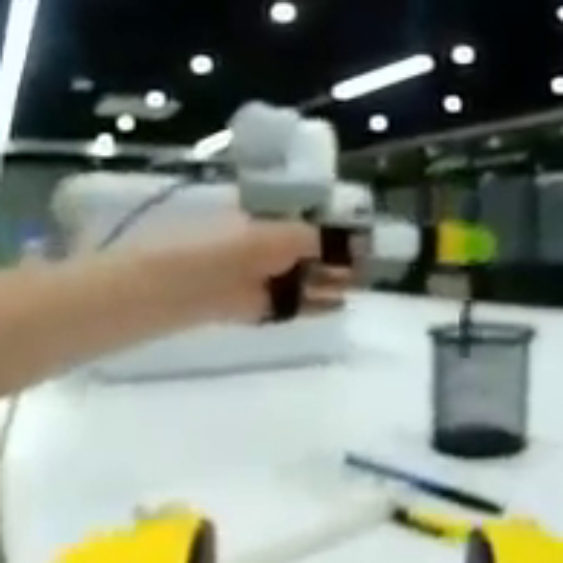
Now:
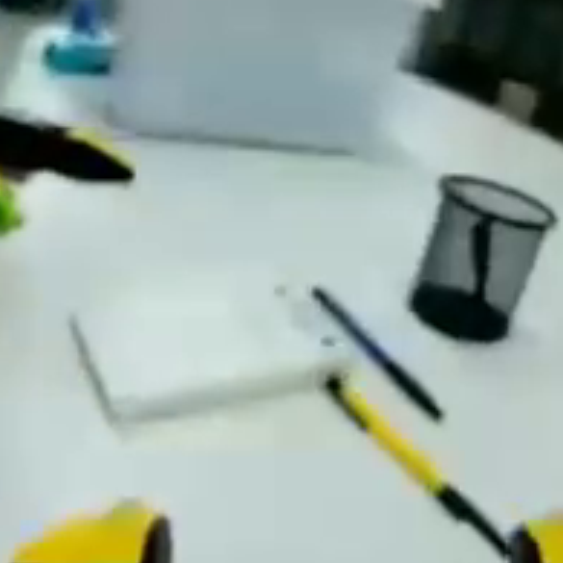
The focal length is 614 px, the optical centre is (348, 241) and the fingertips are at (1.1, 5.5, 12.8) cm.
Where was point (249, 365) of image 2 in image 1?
[321, 512]
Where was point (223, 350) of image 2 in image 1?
[293, 508]
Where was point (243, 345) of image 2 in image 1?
[305, 505]
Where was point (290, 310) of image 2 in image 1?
[334, 473]
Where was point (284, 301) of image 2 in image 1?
[325, 469]
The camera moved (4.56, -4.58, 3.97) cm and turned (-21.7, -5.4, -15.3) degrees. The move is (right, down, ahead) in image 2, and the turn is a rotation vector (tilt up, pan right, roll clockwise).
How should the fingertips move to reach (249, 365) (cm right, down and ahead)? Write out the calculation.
Match in image 1: (321, 512)
Lens distortion: too large to triangulate
Estimated depth ≈ 31.3 cm
Right of the camera ≈ -5.2 cm
Down from the camera ≈ 6.5 cm
From the fingertips = (right, down, depth) − fingertips = (-5.2, 6.5, 31.3) − (1.1, 5.5, 12.8) = (-6.3, 1.0, 18.5) cm
Between the fingers? no
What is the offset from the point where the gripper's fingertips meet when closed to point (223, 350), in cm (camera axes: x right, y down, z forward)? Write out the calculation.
Match in image 1: (293, 508)
Lens distortion: too large to triangulate
Estimated depth ≈ 31.7 cm
Right of the camera ≈ -6.6 cm
Down from the camera ≈ 5.8 cm
From the fingertips = (right, down, depth) − fingertips = (-6.6, 5.8, 31.7) − (1.1, 5.5, 12.8) = (-7.7, 0.3, 18.9) cm
Between the fingers? no
